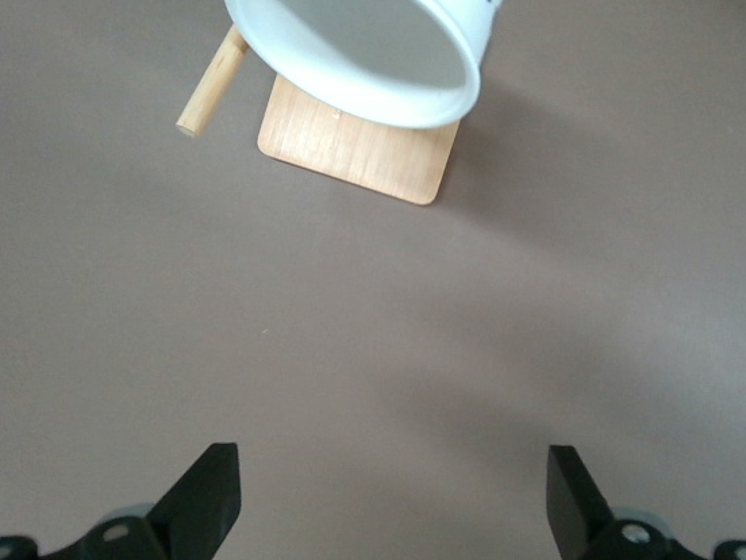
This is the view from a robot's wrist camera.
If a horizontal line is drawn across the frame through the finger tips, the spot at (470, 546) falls below it.
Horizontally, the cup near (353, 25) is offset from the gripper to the left.
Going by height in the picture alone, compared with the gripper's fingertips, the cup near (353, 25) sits higher.
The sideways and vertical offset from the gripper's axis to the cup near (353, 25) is 2 centimeters left and 16 centimeters up.
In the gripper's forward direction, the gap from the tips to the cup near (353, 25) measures 6 centimeters.
